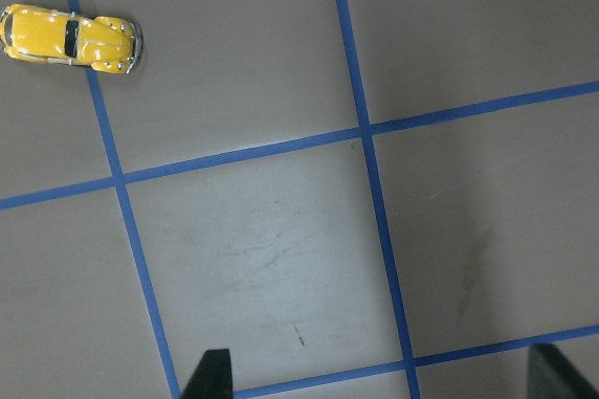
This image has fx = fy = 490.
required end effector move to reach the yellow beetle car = Left by 273 mm, up by 157 mm, forward by 271 mm.
